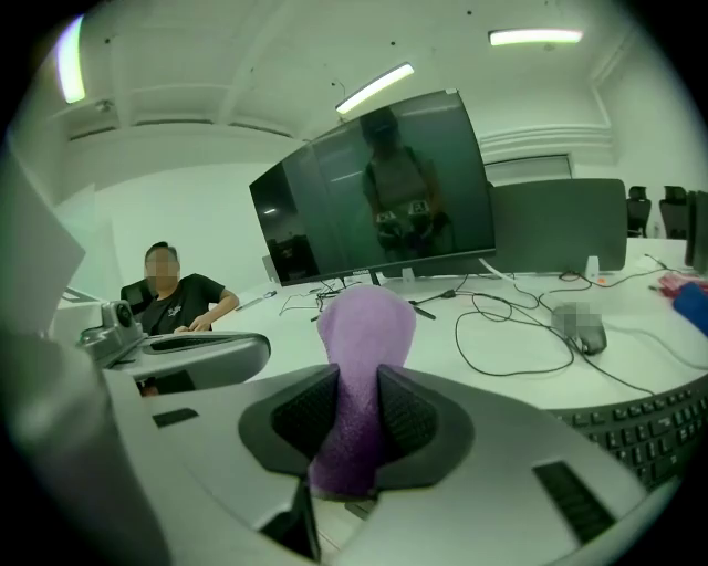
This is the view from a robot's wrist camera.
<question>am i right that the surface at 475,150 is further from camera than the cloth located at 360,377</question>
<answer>Yes</answer>
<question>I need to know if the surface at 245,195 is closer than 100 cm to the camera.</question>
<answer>No</answer>
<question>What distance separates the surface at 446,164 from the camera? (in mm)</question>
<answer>260 mm</answer>
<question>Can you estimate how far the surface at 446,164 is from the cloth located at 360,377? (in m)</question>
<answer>0.374 m</answer>
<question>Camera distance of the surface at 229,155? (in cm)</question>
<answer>179.3 cm</answer>
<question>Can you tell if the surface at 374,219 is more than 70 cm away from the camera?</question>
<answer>No</answer>
